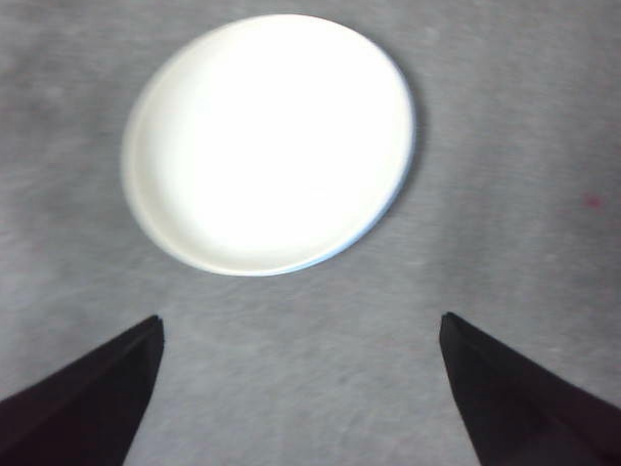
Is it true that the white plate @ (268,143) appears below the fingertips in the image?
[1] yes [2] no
[2] no
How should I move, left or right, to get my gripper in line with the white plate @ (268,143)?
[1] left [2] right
[1] left
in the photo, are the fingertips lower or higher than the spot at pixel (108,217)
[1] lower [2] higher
[1] lower
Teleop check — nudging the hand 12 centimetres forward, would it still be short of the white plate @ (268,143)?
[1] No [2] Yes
[2] Yes
